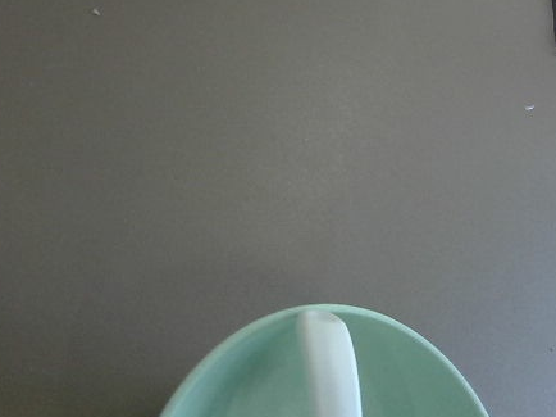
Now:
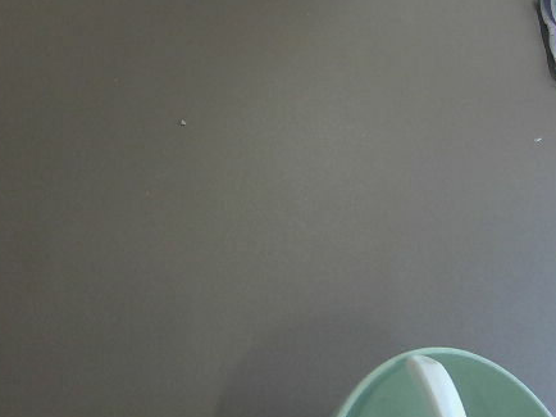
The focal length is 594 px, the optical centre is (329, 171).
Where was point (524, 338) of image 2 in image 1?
[477, 322]
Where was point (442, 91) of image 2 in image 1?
[425, 36]
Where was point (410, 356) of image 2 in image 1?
[307, 310]
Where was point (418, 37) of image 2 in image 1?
out of view
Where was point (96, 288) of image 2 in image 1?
out of view
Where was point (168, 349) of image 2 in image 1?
[19, 268]
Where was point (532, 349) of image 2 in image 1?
[484, 336]
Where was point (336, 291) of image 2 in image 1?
[253, 234]
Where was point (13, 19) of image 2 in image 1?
out of view
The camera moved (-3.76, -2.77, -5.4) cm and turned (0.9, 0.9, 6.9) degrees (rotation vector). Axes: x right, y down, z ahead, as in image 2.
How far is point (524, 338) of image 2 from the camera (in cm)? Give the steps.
Match in image 1: (477, 322)
Lens distortion: small
With the camera's turn undone = (477, 322) rotated by (-0.9, -0.9, -6.9) degrees = (485, 313)
Shift in x = 485 − 524 = -39 px
Pixels from centre = 485 − 329 = 156 px
Depth = (focal length × move right − pixels from centre × move ahead) ÷ shift = (594 × (-3.76) − 156 × (-5.4)) ÷ (-39) = (-2233.44 − (-842.4)) ÷ (-39) = -1391.04 ÷ (-39) = 35.7 cm
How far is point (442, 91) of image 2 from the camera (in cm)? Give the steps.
Match in image 1: (425, 36)
Lens distortion: small
With the camera's turn undone = (425, 36) rotated by (-0.9, -0.9, -6.9) degrees = (399, 36)
Shift in y = 36 − 91 = -55 px
Pixels from centre = 36 − 171 = -135 px
Depth = (focal length × move down − pixels from centre × move ahead) ÷ shift = (594 × (-2.77) − (-135) × (-5.4)) ÷ (-55) = (-1645.38 − 729) ÷ (-55) = -2374.38 ÷ (-55) = 43.2 cm
